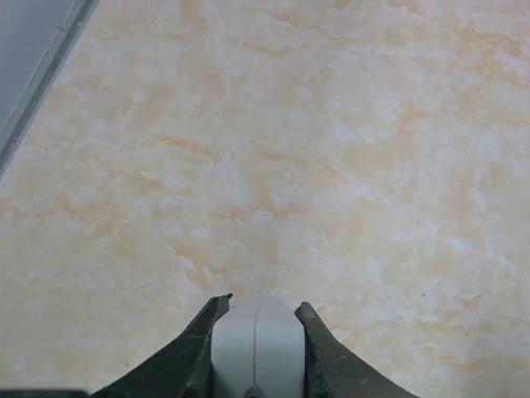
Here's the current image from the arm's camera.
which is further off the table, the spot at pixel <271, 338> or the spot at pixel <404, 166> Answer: spot at pixel <271, 338>
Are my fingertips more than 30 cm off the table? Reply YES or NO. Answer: NO.
